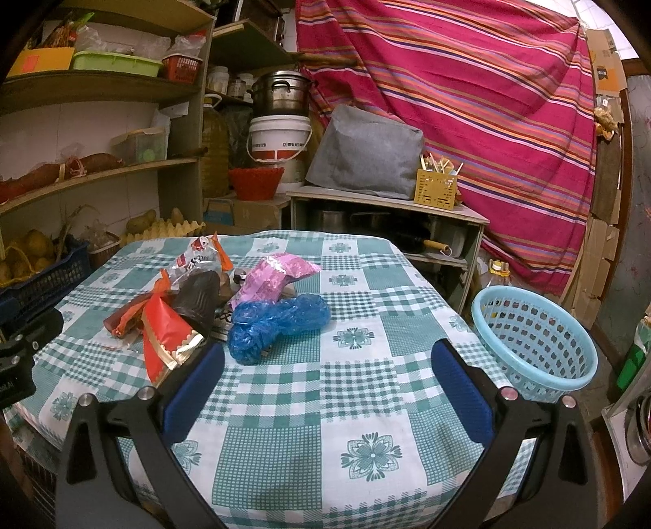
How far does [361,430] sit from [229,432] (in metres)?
0.111

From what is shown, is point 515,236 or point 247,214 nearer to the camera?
point 247,214

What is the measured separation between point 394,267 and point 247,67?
140.0cm

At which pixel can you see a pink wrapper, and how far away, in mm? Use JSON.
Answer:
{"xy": [276, 275], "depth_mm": 288}

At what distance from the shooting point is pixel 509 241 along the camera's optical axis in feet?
3.571

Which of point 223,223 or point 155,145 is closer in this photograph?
point 155,145

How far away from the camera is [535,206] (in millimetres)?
969

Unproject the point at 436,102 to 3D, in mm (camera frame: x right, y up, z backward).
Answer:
(529, 788, -927)

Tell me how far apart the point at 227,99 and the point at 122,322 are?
3.764 ft

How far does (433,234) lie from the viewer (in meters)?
1.003

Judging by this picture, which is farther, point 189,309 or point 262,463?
point 189,309

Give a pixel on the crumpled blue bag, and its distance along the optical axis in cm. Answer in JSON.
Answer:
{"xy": [276, 321], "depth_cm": 25.7}

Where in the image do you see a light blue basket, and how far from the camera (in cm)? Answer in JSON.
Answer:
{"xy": [533, 341], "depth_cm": 35.0}

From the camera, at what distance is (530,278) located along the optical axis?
3.741 feet

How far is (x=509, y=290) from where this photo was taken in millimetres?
369

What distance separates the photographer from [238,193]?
3.047 ft

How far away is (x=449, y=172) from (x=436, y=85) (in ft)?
1.808

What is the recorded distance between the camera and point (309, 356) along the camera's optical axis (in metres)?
0.257

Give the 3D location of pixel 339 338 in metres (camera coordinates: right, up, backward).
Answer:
(0.015, -0.084, -0.285)

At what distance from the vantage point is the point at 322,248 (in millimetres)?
560
